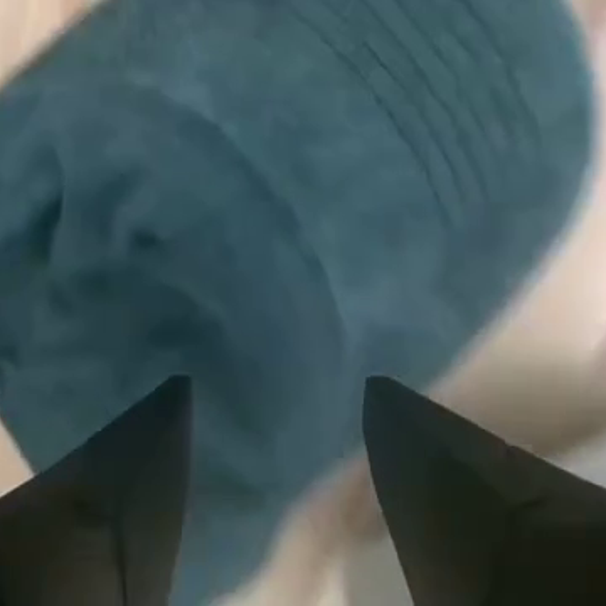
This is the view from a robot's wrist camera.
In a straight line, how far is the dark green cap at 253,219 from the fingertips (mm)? 54 millimeters
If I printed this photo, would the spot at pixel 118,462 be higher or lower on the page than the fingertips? lower
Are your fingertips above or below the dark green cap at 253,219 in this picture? below
